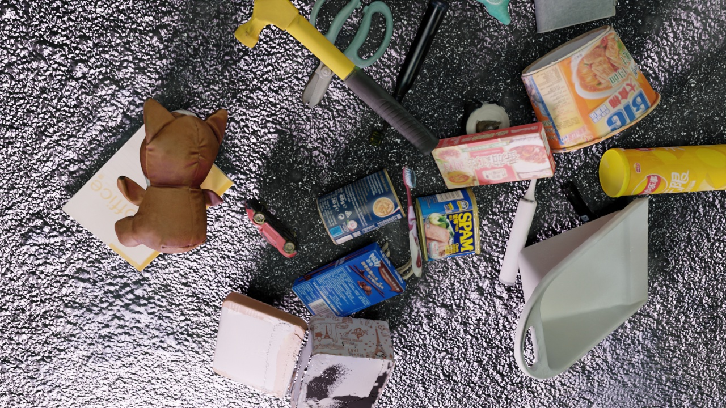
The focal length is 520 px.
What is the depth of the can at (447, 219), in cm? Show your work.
Edges: (444, 192), (455, 256)
Real size across the view ≈ 9.7 cm
Size in the image = √((455 − 444)² + (256 − 192)²) = 65 px
Distance from the camera = focal length × real size / size in the image = 520 × 9.7 / 65 = 77.6 cm
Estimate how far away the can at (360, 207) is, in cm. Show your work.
Edges: (323, 224), (395, 192)
Real size across the view ≈ 11.4 cm
Size in the image = √((395 − 323)² + (224 − 192)²) = 79 px
Distance from the camera = focal length × real size / size in the image = 520 × 11.4 / 79 = 75.0 cm
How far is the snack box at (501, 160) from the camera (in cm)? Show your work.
Edges: (437, 167), (549, 149)
Real size across the view ≈ 15.5 cm
Size in the image = √((549 − 437)² + (167 − 149)²) = 113 px
Distance from the camera = focal length × real size / size in the image = 520 × 15.5 / 113 = 71.3 cm
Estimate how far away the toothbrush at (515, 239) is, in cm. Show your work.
Edges: (534, 179), (505, 284)
Real size across the view ≈ 16.9 cm
Size in the image = √((534 − 505)² + (284 − 179)²) = 109 px
Distance from the camera = focal length × real size / size in the image = 520 × 16.9 / 109 = 80.6 cm
